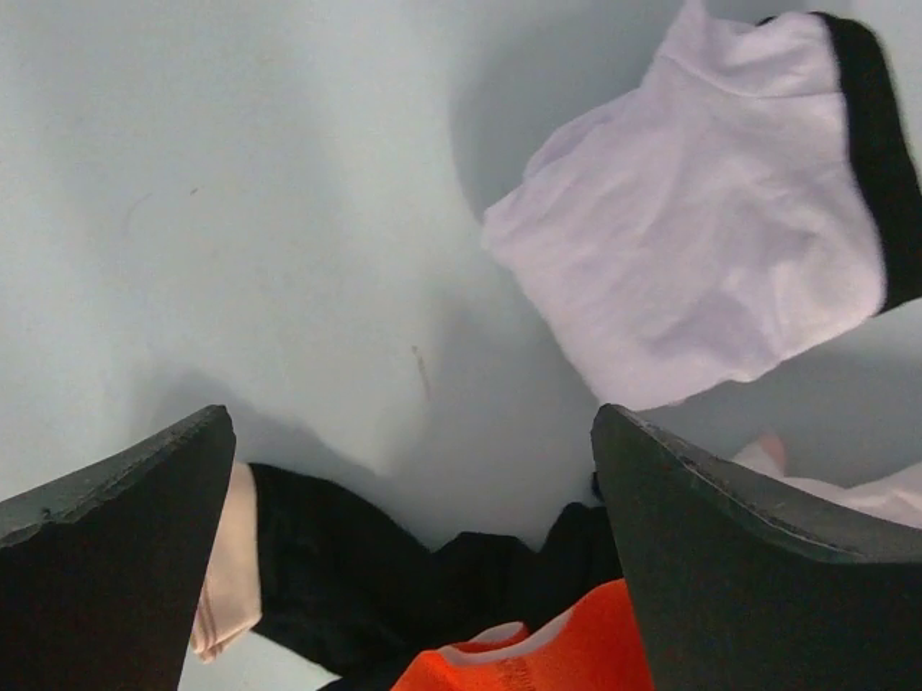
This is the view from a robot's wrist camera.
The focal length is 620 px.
Which half of a non-mirrored copy of this photo contains the white fabric near <228, 603>, right or left? left
Imagine wiping the image blank with a sideways stroke beginning at the right border. Does the white fabric near <228, 603> vanish ahead of the centre point? no
